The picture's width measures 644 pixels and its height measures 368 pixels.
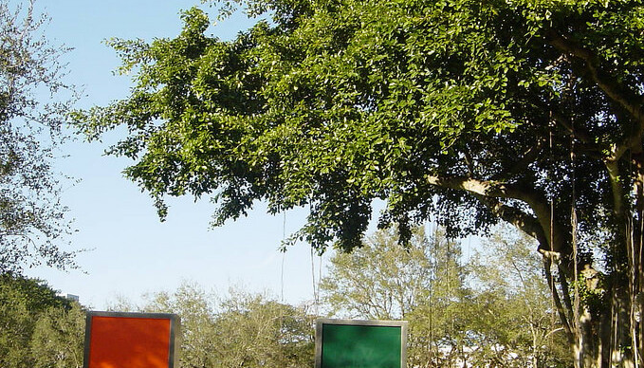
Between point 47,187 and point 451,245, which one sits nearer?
point 47,187

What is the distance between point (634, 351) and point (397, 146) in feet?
23.1

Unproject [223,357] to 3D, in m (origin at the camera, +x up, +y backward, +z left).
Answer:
(-6.82, -34.67, 3.89)

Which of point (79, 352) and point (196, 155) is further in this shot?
point (79, 352)

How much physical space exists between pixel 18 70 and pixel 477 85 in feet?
29.1

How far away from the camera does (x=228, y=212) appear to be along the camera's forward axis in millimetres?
19806

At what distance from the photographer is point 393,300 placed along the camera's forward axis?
3411 centimetres

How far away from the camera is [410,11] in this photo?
1436cm

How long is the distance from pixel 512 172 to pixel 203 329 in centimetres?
2013

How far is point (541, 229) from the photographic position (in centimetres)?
1917

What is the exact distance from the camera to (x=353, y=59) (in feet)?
50.3

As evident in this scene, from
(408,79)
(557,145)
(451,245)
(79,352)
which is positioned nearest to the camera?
(408,79)

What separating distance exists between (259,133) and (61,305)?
92.0ft

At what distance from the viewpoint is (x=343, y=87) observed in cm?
1573

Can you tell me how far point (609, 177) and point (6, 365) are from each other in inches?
1168

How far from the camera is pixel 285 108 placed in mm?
16876

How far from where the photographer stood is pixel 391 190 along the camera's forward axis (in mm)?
15575

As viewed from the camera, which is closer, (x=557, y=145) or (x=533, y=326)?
(x=557, y=145)

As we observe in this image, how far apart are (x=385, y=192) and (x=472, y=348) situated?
2037 cm

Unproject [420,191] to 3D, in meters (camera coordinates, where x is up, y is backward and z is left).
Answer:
(-0.13, -16.08, -1.77)

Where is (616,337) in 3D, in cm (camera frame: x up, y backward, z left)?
(-312, -1828, -600)

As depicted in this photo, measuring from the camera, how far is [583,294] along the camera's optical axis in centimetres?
1863

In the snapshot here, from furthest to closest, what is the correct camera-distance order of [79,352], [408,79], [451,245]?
[79,352] > [451,245] > [408,79]
